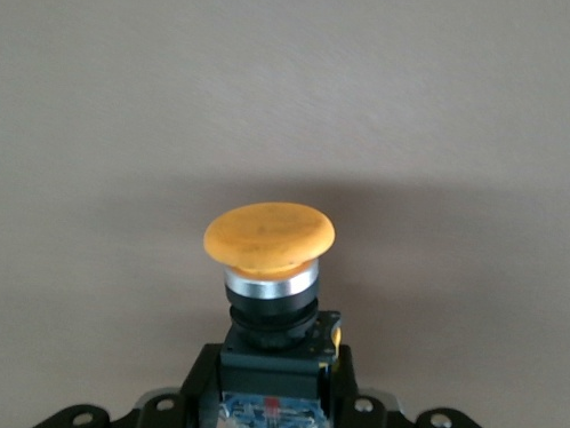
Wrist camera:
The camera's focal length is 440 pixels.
The z-distance from the camera to pixel (16, 153) is 227 millimeters.
From where the picture was taken, pixel (235, 401) is about 147 millimeters away.
The z-distance from the camera to pixel (6, 327) is 242 millimeters.
Along the camera's viewing axis, pixel (10, 256) is 236 millimeters out.
Pixel (211, 25) lies at roughly 209 millimeters from the camera.
In camera coordinates, pixel (441, 426) has a depth of 104 millimeters.
